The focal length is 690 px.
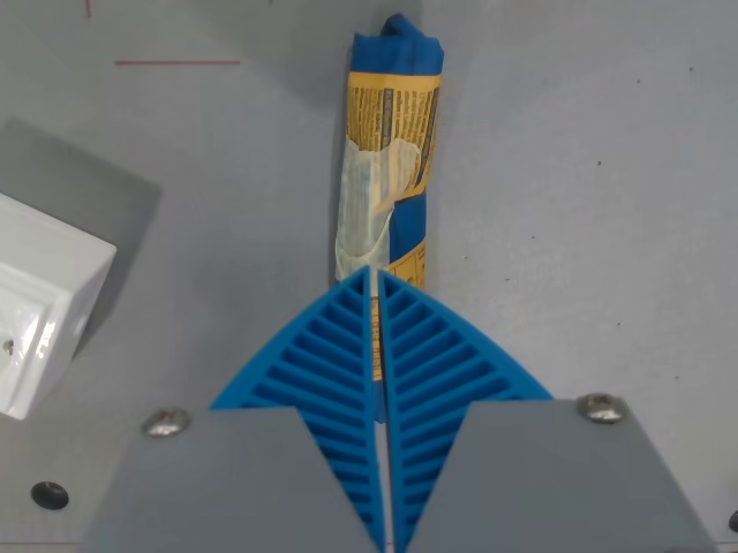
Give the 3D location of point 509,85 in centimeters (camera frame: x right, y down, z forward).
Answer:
(5.1, -7.4, 26.1)

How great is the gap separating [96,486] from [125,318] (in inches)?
3.78

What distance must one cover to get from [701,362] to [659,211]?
78mm

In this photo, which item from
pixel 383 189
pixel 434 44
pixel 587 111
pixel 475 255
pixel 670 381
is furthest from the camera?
pixel 670 381

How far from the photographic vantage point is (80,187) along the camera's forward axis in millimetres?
276

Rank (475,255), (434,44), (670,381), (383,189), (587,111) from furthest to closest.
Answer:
(670,381) > (475,255) > (587,111) > (383,189) > (434,44)

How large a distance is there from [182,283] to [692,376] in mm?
229

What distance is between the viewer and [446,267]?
29.2cm

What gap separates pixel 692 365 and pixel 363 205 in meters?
0.173

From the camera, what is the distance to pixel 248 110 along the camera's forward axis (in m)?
0.264

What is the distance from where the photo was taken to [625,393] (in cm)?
32.0

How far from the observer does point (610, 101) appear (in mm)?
264

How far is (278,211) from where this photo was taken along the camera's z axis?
0.281m

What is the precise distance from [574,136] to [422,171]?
0.210ft

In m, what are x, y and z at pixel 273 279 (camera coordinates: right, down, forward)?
(-0.042, -0.002, 0.294)

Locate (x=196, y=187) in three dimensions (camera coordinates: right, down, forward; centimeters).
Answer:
(-7.0, -3.8, 27.6)

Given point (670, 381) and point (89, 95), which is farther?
point (670, 381)

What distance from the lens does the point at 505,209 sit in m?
0.281

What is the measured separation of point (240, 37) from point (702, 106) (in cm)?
17.4

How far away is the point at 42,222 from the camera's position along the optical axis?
274 mm

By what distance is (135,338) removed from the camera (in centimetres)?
30.5

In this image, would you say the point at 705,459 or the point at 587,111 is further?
the point at 705,459

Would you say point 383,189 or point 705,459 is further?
point 705,459
